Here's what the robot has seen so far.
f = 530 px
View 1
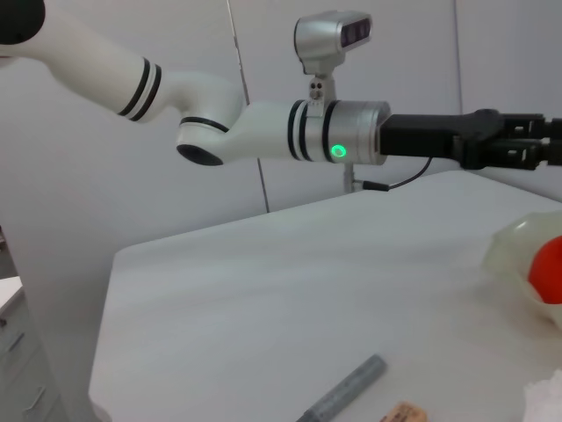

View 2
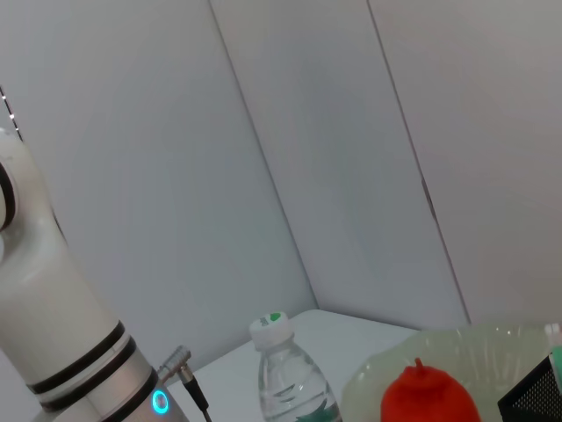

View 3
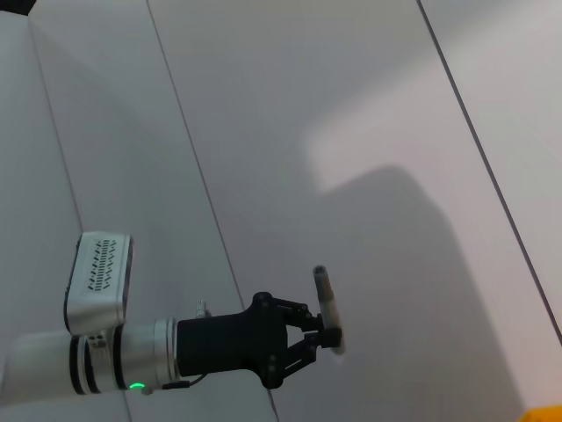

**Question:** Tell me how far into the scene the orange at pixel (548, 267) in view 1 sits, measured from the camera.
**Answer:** 450 mm

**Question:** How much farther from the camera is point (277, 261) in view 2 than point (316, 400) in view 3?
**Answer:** 276 mm

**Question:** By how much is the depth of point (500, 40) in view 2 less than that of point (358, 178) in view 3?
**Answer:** 166 mm

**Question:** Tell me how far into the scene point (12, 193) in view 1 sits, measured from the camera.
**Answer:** 795 mm

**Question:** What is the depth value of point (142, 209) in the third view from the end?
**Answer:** 851 mm

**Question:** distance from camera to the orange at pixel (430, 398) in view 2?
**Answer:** 465 mm

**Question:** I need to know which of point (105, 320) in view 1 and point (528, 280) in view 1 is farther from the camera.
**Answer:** Point (105, 320) in view 1

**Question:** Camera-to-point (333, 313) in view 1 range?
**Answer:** 534 mm

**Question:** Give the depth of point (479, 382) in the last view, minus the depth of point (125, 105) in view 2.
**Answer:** -304 mm

